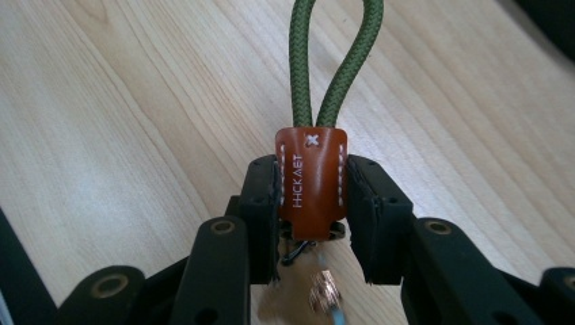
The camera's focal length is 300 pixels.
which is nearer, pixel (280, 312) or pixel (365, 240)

Closer: pixel (365, 240)

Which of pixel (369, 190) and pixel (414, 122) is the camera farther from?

It would be pixel (414, 122).

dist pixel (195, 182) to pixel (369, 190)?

4.0 in or so.

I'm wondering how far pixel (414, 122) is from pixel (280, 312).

~4.5 in

